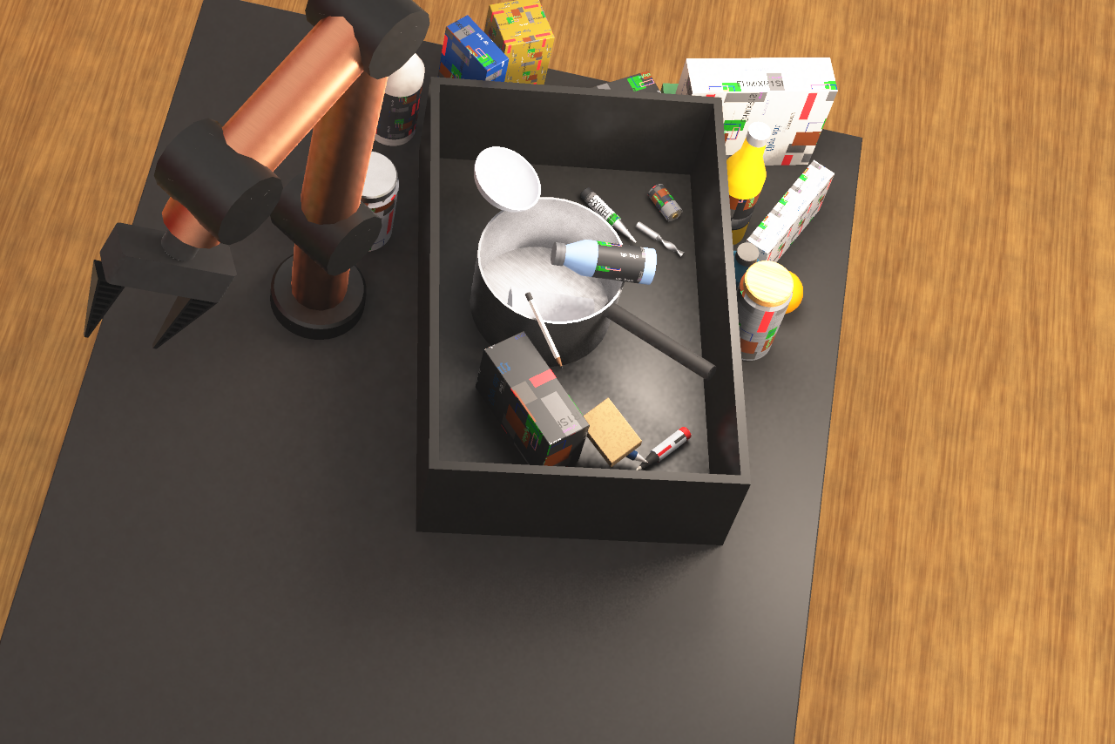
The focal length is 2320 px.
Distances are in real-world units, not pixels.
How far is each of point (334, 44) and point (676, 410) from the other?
0.777 m

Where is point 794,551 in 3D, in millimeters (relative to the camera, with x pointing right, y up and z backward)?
(309, -234, -3032)

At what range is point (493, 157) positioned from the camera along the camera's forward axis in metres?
3.109

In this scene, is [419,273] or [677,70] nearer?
[419,273]

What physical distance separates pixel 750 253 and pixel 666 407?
23.6 cm

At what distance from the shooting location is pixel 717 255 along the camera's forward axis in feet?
10.158

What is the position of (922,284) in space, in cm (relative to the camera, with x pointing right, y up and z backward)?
(68.0, 16.3, -433.3)

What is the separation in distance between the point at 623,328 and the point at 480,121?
0.348m

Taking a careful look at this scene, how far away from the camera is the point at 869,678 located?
3900mm

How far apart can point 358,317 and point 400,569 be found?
14.46 inches

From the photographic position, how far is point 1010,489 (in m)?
4.131

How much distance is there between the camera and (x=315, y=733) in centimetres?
280.6

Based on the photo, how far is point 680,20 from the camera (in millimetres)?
4576

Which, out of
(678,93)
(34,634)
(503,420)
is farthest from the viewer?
(678,93)

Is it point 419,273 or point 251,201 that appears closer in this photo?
point 251,201

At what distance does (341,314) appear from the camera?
307.4cm

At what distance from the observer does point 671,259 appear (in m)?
3.237
